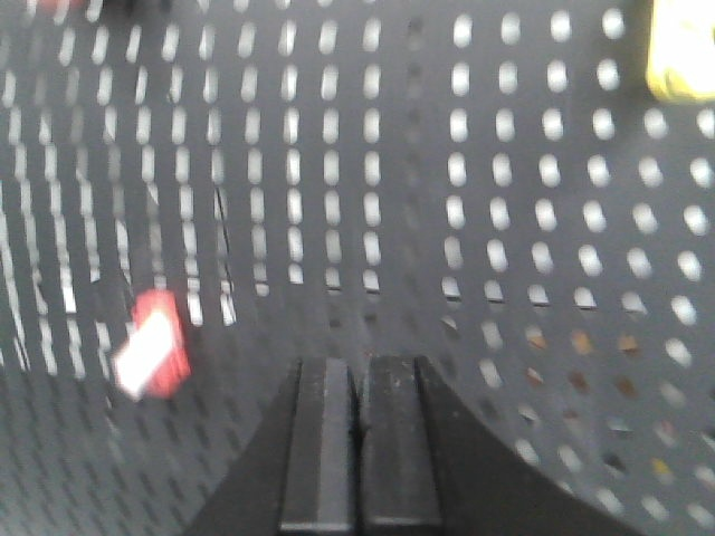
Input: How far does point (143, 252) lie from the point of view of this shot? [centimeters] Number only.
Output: 24.4
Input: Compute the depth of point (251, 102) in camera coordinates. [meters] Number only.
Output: 0.216
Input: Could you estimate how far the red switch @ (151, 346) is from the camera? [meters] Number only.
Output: 0.240
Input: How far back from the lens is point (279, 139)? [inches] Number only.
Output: 8.5
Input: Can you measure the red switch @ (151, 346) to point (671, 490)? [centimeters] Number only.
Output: 21.4
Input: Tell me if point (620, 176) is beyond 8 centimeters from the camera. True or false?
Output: true
